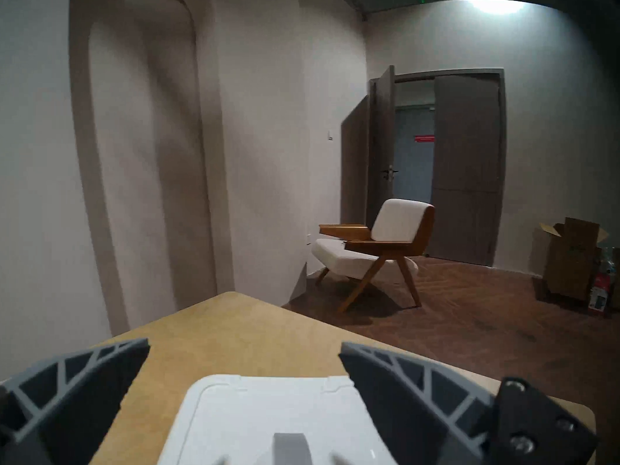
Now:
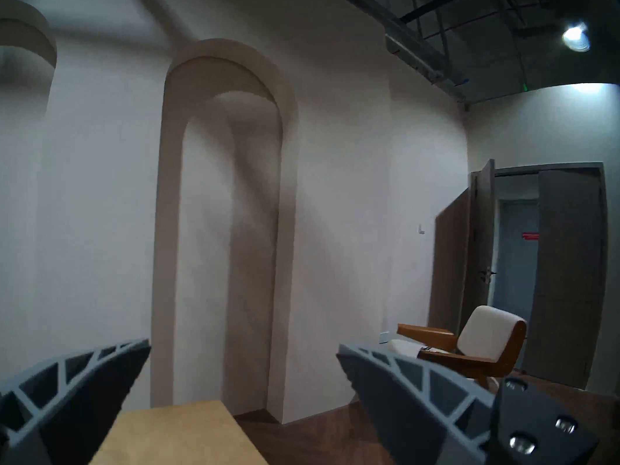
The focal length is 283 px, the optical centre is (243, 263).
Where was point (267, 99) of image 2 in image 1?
[176, 1]
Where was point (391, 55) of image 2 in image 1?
out of view
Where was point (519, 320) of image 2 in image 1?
[429, 206]
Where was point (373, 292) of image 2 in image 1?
[298, 198]
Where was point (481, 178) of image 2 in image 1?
[381, 84]
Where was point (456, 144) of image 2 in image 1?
[356, 53]
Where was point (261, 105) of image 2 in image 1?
[170, 7]
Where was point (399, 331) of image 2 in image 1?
[321, 231]
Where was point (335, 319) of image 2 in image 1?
[269, 226]
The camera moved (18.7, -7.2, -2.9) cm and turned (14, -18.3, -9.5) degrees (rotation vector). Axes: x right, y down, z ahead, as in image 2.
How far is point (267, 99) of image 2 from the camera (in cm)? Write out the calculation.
Same point in image 1: (176, 1)
Lens distortion: too large to triangulate
Estimated depth ≈ 173.6 cm
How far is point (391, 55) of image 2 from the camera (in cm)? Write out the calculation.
Same point in image 1: out of view, so can't triangulate
Estimated depth ≈ 235.1 cm
